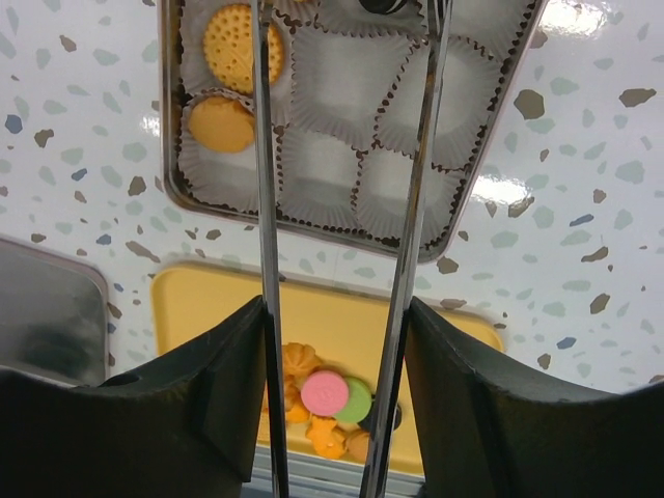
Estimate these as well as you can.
**Considering only horizontal position, should the yellow plastic tray near (194, 296) be moved right or left to be centred in the frame?**
right

**quick one: in the image, would the green disc near (358, 405) go down or up to get to the yellow plastic tray near (194, 296)?**
up

**Which direction, right or left, gets the green disc near (358, 405) over to the yellow plastic tray near (194, 296)?**
left

